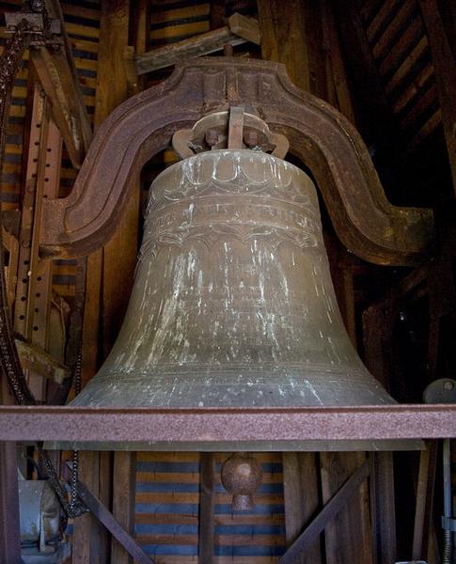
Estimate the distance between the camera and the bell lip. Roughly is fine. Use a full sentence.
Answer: The camera is separated from the bell lip by 2.7 m.
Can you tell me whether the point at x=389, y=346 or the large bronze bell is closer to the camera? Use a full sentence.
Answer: In this photo, of the point at x=389, y=346 and the large bronze bell, the one closer to the camera is the large bronze bell.
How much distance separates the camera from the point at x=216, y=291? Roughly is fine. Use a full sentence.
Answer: The range from the camera to the point at x=216, y=291 is 2.6 m.
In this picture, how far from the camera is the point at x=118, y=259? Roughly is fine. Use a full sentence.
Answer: In this image, the depth of the point at x=118, y=259 is roughly 3.9 m.
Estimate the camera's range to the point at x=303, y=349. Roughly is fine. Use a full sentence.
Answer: The camera is separated from the point at x=303, y=349 by 2.5 m.
